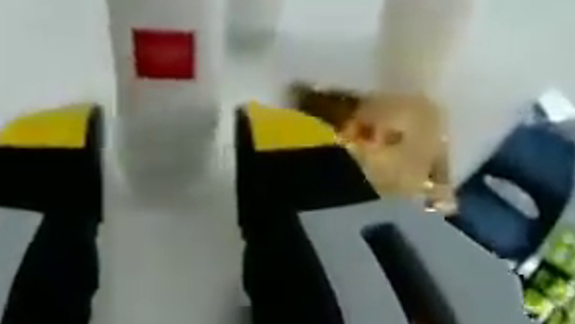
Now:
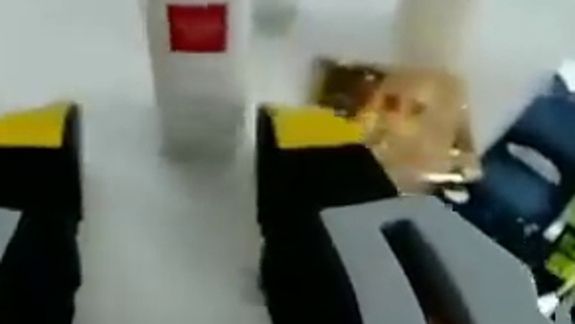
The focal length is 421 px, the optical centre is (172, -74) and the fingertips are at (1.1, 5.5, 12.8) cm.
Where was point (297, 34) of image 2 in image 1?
[275, 56]
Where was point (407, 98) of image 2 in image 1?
[383, 127]
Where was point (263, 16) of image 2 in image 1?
[239, 39]
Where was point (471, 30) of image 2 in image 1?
[453, 57]
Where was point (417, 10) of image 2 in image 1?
[399, 35]
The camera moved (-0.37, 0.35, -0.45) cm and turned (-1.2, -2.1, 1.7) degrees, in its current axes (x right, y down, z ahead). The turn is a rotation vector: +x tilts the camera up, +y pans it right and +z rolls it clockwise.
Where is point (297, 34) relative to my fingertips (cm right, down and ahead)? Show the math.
Match in image 1: (275, 56)
Lens distortion: too large to triangulate
Estimated depth ≈ 18.1 cm
Right of the camera ≈ 5.7 cm
Down from the camera ≈ 4.9 cm
From the fingertips = (right, down, depth) − fingertips = (5.7, 4.9, 18.1) − (1.1, 5.5, 12.8) = (4.6, -0.6, 5.3) cm
Between the fingers? no
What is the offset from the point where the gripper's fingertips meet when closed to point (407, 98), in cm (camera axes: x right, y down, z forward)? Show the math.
Match in image 1: (383, 127)
Lens distortion: too large to triangulate
Estimated depth ≈ 13.0 cm
Right of the camera ≈ 8.8 cm
Down from the camera ≈ 6.4 cm
From the fingertips = (right, down, depth) − fingertips = (8.8, 6.4, 13.0) − (1.1, 5.5, 12.8) = (7.7, 0.9, 0.2) cm
Between the fingers? no
